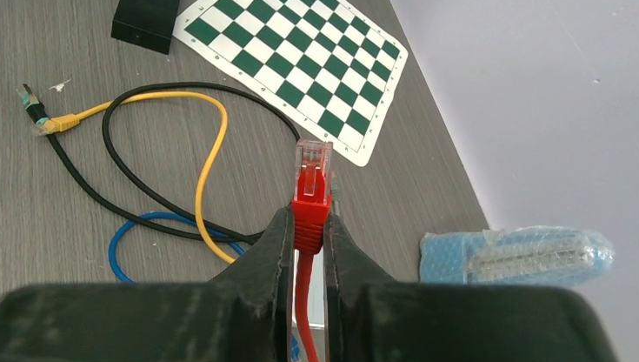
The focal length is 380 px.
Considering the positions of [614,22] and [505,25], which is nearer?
[614,22]

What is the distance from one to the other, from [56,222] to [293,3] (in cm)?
49.2

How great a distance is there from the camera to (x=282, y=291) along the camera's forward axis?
0.087m

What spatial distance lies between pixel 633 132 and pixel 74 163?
66.4cm

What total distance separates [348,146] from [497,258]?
0.249 meters

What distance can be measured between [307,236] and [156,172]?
1.061 feet

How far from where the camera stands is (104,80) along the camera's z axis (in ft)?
1.379

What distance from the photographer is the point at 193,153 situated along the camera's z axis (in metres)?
0.436

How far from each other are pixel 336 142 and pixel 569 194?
13.86 inches

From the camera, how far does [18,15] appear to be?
404mm

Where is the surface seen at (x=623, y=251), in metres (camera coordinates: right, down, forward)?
(0.409, 0.095, 0.502)

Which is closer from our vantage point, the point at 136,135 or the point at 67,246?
the point at 67,246

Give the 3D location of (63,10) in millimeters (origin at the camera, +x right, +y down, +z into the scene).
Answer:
(-298, -198, 431)

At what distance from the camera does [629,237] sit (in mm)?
496

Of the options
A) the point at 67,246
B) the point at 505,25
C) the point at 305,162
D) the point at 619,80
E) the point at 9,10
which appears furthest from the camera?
the point at 505,25

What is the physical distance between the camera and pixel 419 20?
762 mm

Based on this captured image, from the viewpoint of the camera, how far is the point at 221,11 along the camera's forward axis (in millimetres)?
548

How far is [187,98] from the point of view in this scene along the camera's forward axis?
18.21 inches

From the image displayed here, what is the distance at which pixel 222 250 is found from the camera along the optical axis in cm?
40.5

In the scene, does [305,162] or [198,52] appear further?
[198,52]

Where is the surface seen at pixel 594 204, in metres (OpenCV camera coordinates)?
(0.388, 0.034, 0.527)

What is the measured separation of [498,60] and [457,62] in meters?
0.081

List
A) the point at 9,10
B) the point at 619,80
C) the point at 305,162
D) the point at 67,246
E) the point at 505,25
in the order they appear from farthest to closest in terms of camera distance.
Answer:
the point at 505,25 → the point at 619,80 → the point at 9,10 → the point at 67,246 → the point at 305,162
